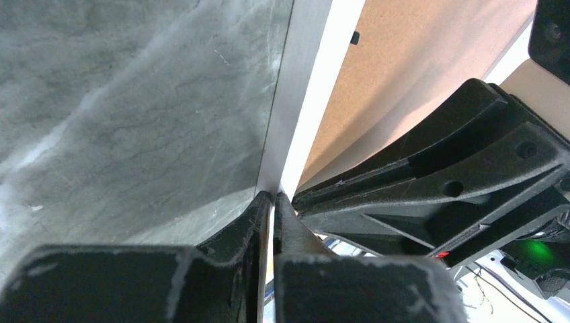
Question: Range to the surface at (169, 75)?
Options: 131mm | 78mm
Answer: 78mm

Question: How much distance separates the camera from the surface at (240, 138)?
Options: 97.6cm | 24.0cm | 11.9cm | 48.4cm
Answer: 11.9cm

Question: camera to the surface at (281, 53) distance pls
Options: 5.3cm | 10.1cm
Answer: 10.1cm

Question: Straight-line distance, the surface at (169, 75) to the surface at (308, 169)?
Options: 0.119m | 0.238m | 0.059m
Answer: 0.119m

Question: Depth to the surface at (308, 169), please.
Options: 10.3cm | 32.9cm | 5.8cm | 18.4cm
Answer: 18.4cm

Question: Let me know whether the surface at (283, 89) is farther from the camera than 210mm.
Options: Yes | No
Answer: No

